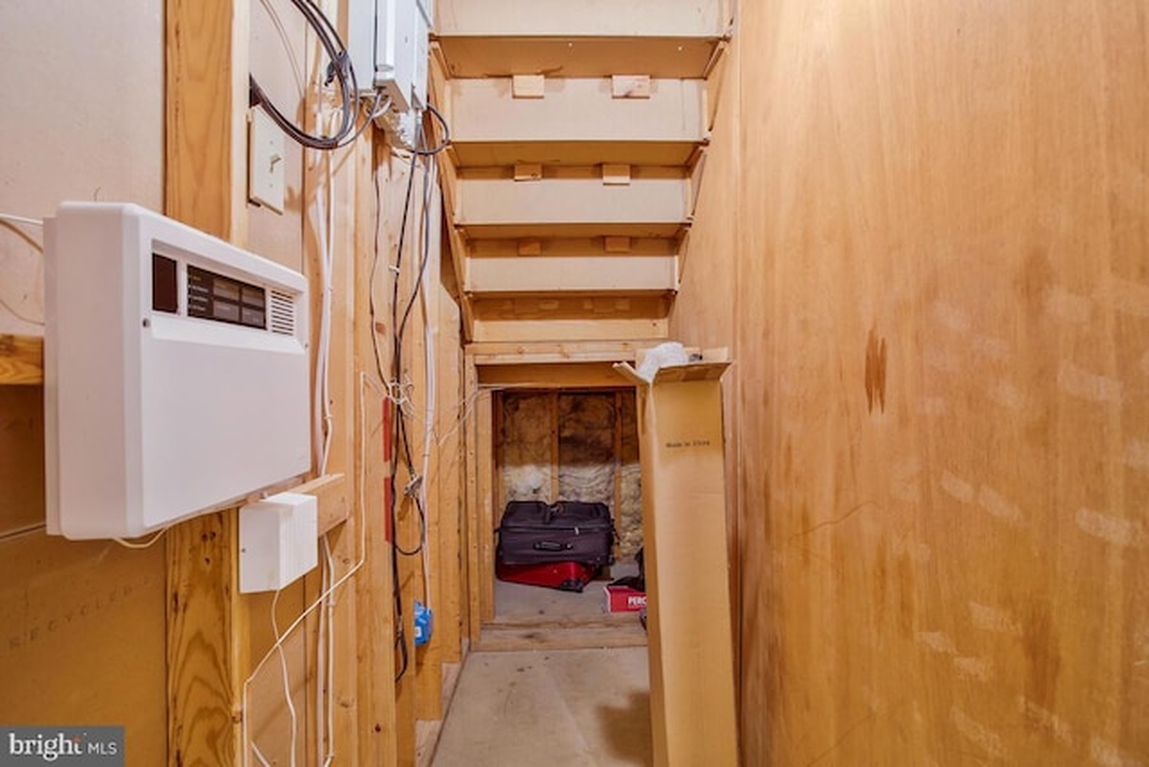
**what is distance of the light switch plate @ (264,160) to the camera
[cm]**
64.7 centimeters

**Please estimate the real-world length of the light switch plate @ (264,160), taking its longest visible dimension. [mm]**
114 millimeters

